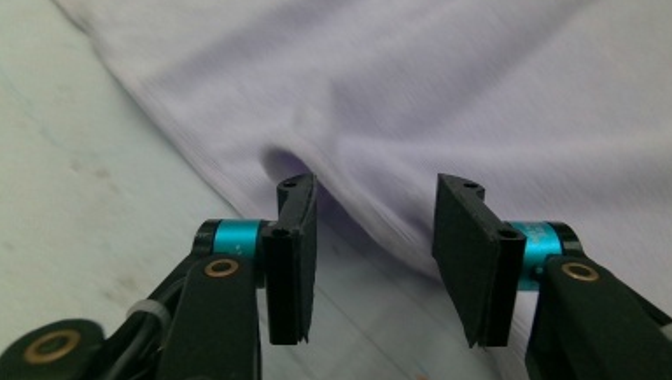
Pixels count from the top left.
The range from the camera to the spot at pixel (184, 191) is 153 millimeters.
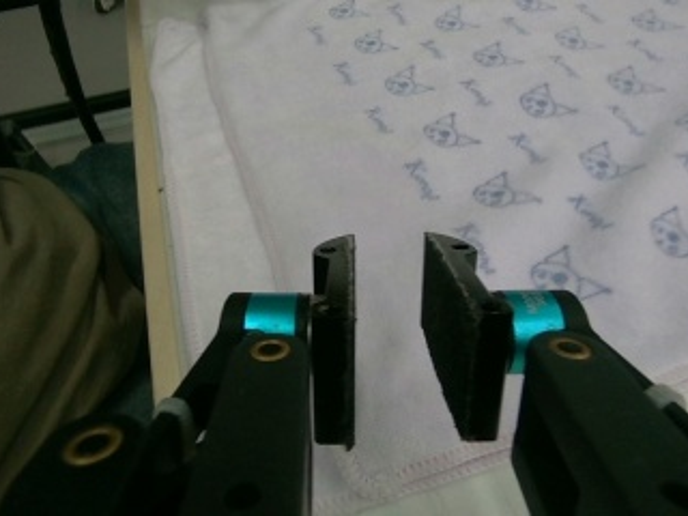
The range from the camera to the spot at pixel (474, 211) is 223 millimeters.
